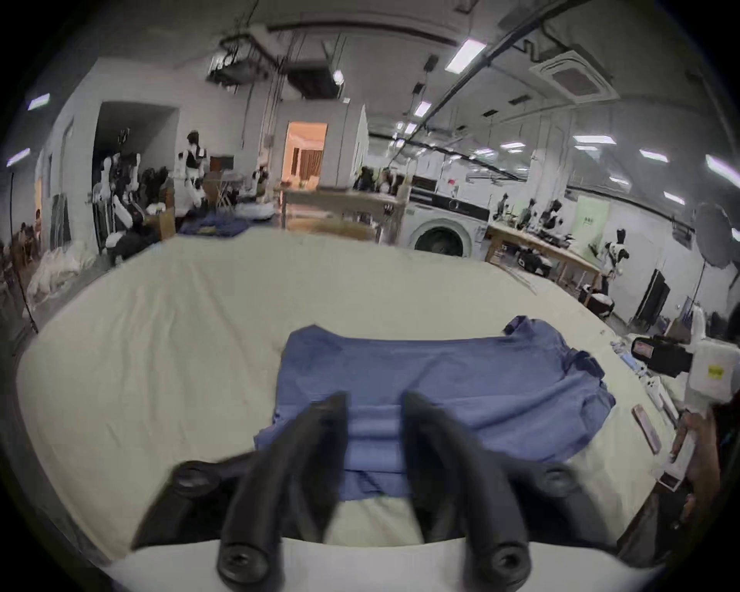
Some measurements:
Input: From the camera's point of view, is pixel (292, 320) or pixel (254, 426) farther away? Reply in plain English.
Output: Pixel (292, 320) is more distant.
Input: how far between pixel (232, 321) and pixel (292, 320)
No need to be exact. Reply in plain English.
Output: It's about 11 cm.
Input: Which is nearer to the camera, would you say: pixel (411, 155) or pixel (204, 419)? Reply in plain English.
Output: Pixel (204, 419), by the look of it.
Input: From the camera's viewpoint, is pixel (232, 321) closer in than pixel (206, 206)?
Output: Yes
